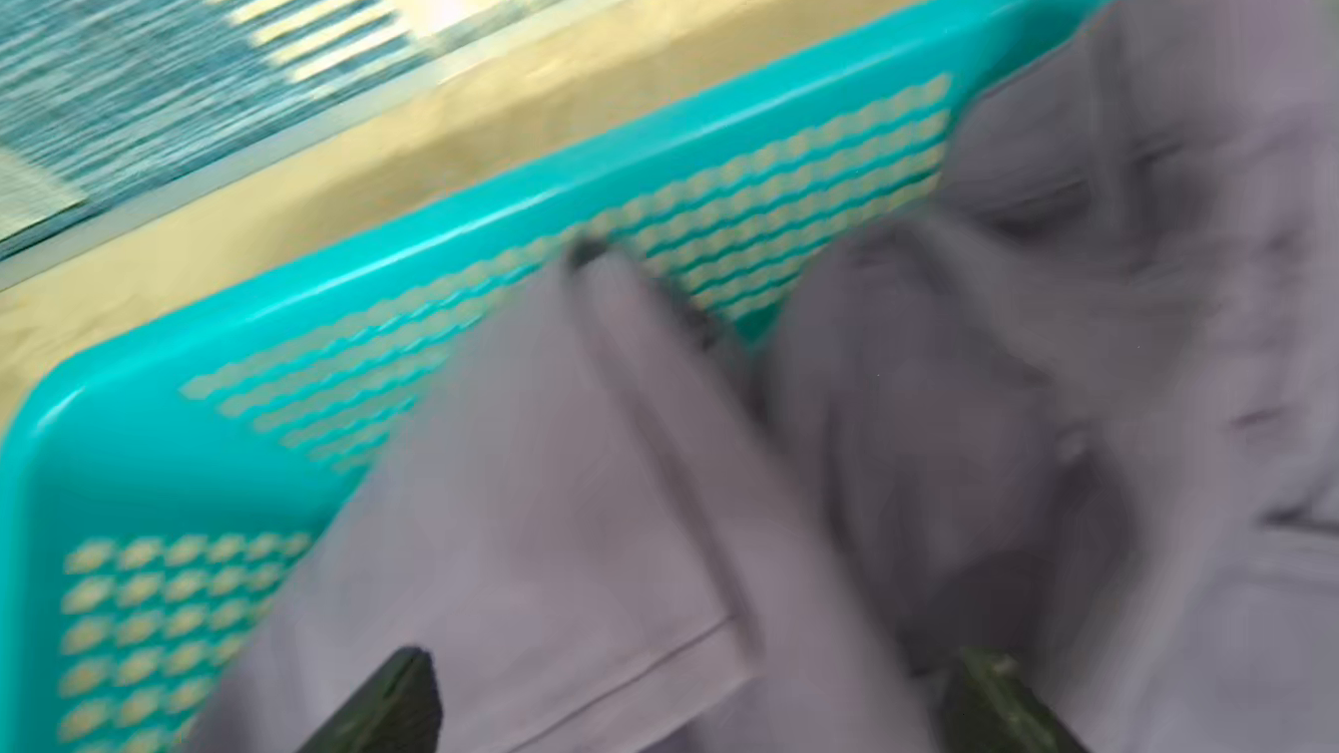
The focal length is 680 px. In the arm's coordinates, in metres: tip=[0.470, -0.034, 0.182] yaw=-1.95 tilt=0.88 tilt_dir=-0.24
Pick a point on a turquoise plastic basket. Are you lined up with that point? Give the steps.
Turquoise plastic basket: at (191, 445)
Where the gripper would land if lowered vertically: (762, 654)
Gap right in the image ≈ -0.182 m
Gap up in the image ≈ 0.057 m
Image right, in the arm's axes = (cos(yaw), sin(yaw)) = (cos(-1.95), sin(-1.95)) = (-0.370, -0.929)
Image up, in the arm's axes = (-sin(yaw), cos(yaw)) = (0.929, -0.370)
Move = gap right × image right + gap up × image up = -0.182 × (-0.370, -0.929) + 0.057 × (0.929, -0.370) = (0.120, 0.148) m
New position = tip + move = (0.470, -0.034) + (0.120, 0.148) = (0.590, 0.114) m
Distance to move = √(0.120² + 0.148²) = 0.191 m
Lined up (within 0.02 m)? 0.191 ≥ 0.02, so no
